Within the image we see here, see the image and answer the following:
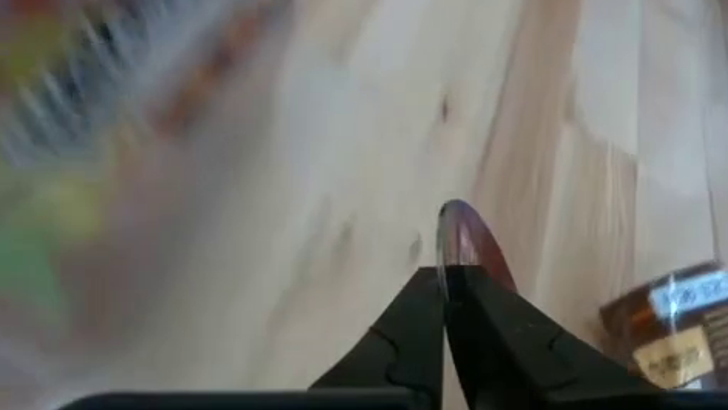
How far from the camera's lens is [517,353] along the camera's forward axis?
0.216ft

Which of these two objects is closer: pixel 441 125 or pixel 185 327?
pixel 185 327

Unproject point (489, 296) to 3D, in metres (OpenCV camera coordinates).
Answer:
(0.022, 0.016, 0.087)

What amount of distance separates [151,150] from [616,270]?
0.183 m

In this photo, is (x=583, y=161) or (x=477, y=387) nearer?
(x=477, y=387)

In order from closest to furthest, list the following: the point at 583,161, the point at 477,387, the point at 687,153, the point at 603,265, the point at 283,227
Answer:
the point at 477,387, the point at 283,227, the point at 603,265, the point at 583,161, the point at 687,153

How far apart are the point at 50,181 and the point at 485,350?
0.149m

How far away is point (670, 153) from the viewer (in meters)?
0.239

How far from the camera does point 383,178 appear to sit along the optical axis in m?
0.193

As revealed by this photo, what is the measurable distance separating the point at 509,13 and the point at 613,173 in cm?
10.5

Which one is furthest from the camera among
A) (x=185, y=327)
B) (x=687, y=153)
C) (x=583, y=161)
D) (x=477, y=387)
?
(x=687, y=153)

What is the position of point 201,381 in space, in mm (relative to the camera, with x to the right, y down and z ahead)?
(-46, 50, 146)

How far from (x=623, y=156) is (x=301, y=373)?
18.0 centimetres

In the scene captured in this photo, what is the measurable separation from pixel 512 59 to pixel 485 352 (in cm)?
20.2

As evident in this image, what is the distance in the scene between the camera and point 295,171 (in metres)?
0.186

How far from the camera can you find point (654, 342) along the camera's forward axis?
0.157 metres

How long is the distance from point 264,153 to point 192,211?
0.034m

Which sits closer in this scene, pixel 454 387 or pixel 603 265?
pixel 454 387

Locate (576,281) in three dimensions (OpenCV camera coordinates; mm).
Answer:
(83, 30, 189)

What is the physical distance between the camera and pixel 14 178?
0.163 m

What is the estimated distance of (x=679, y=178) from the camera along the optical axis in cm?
23.2

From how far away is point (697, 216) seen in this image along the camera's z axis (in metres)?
0.222

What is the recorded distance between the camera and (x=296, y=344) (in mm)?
156
